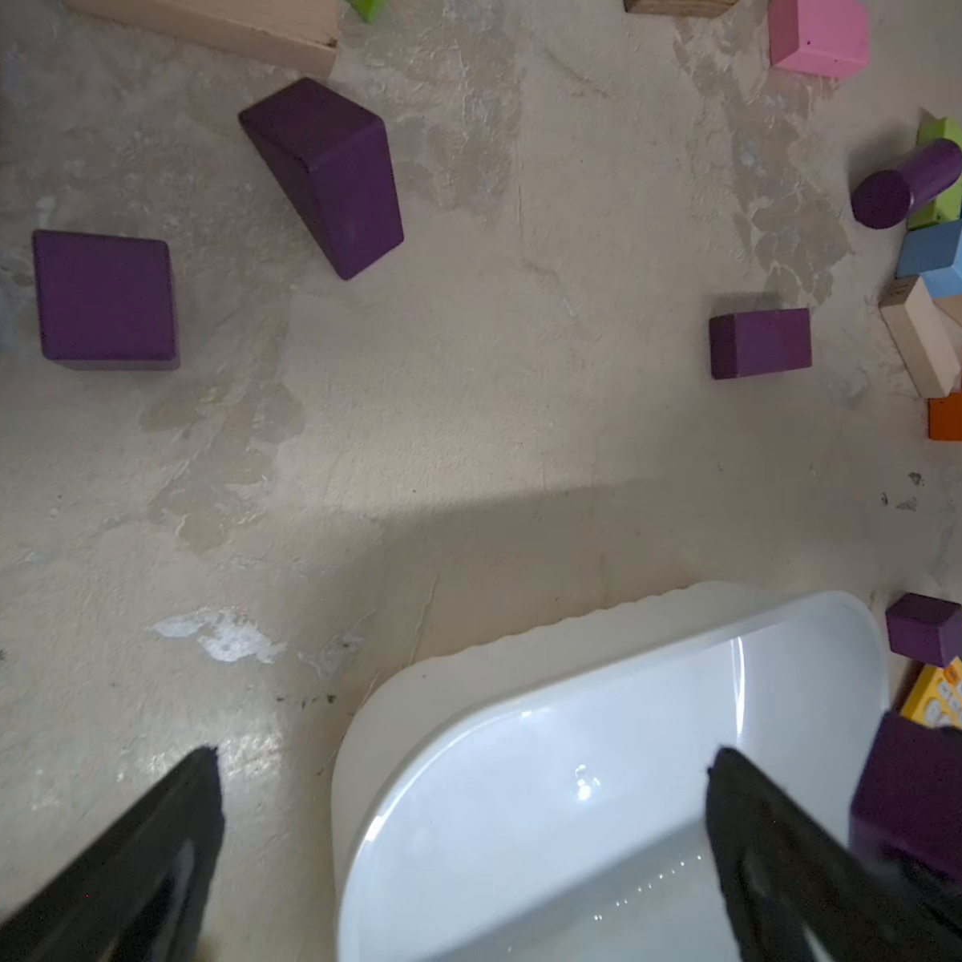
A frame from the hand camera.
Query: How far away from the fingertips is the small purple cube? In cm, please. Roughly is fine. Answer in JSON.
Result: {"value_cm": 38}
Query: wrist view, how much up or down to line the jaws with the purple wedge? In cm, please. Roughly is fine. Answer in JSON. Use signs: + is up.
Result: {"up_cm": 9}
Query: What's the sideways correction so the jaws line up with the purple wedge? In cm, please. Roughly is fine. Answer in JSON. Use signs: + is right.
Result: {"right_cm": -4}
